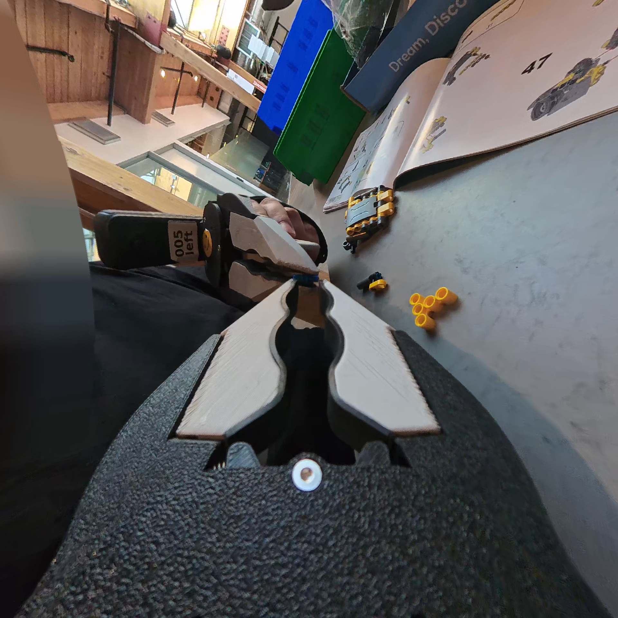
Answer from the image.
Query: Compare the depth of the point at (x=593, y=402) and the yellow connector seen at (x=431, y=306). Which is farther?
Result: Looks like the yellow connector seen at (x=431, y=306).
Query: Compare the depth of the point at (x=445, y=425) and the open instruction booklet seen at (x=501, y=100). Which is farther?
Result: Looks like the open instruction booklet seen at (x=501, y=100).
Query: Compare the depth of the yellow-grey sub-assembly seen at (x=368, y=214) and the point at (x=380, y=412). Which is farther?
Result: Looks like the yellow-grey sub-assembly seen at (x=368, y=214).
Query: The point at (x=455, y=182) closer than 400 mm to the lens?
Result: yes
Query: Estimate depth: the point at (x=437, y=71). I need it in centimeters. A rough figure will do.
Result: Estimated at 24 cm.
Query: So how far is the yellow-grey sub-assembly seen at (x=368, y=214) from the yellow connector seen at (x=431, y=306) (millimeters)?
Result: Just about 130 mm.
